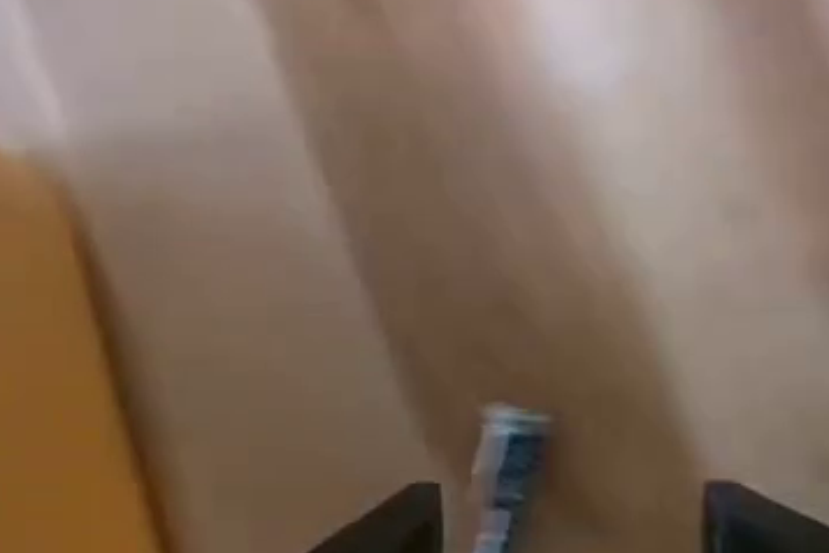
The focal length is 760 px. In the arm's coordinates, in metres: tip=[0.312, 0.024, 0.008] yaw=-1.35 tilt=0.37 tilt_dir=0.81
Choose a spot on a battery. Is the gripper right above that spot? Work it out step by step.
Battery: at (488, 521)
Where the gripper would land: (599, 493)
Error right in the image ≈ -0.020 m
Error up in the image ≈ -0.005 m
Image right, in the arm's axes = (cos(yaw), sin(yaw)) = (cos(-1.35), sin(-1.35)) = (0.219, -0.976)
Image up, in the arm's axes = (-sin(yaw), cos(yaw)) = (0.976, 0.219)
Move = error right × image right + error up × image up = -0.020 × (0.219, -0.976) + (-0.005) × (0.976, 0.219) = (-0.009, 0.018) m
Goal = tip + move = (0.312, 0.024) + (-0.009, 0.018) = (0.303, 0.042) m
Length of the move = √((-0.009)² + 0.018²) = 0.02012 m
Lined up (within 0.02 m)? 0.02012 ≥ 0.02, so no
